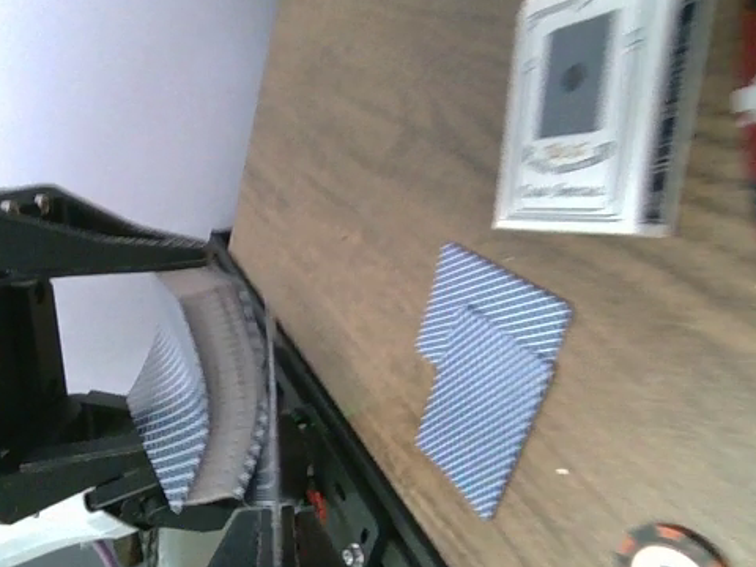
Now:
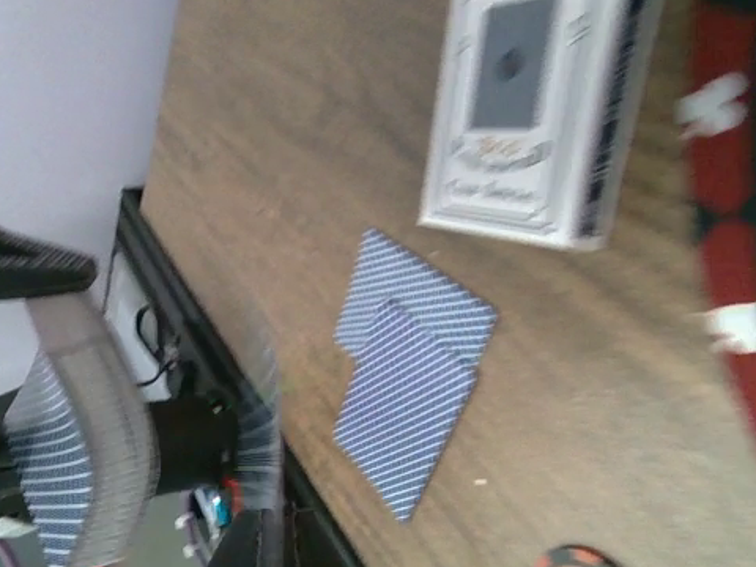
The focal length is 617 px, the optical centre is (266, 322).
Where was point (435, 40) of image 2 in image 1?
[504, 68]
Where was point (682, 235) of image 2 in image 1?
[746, 216]
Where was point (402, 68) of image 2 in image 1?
[474, 96]
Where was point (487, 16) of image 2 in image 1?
[550, 39]
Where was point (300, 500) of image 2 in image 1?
[381, 508]
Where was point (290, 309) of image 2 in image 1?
[372, 326]
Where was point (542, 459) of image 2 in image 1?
[622, 442]
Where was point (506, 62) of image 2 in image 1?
[569, 76]
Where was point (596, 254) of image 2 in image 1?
[663, 241]
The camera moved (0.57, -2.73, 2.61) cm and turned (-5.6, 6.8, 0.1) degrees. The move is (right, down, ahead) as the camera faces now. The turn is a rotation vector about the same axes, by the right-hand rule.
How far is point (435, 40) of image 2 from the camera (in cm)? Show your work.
In image 1: (504, 68)
Lens distortion: small
With the camera's turn undone = (504, 68) rotated by (5.6, -6.8, -0.1) degrees = (431, 5)
Disparity in y = 5 - 40 = -35 px
Pixels from centre = 5 - 322 = -317 px
Depth = (focal length * move down - pixels from centre * move ahead) / disparity = (617 * (-2.73) - (-317) * 2.61) / (-35) = (-1684.41 - (-827.37)) / (-35) = -857.04 / (-35) = 24.5 cm
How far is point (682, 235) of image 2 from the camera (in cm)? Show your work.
In image 1: (746, 216)
Lens distortion: small
With the camera's turn undone = (746, 216) rotated by (5.6, -6.8, -0.1) degrees = (646, 163)
Disparity in y = 163 - 235 = -72 px
Pixels from centre = 163 - 322 = -159 px
Depth = (focal length * move down - pixels from centre * move ahead) / disparity = (617 * (-2.73) - (-159) * 2.61) / (-72) = (-1684.41 - (-414.99)) / (-72) = -1269.42 / (-72) = 17.6 cm
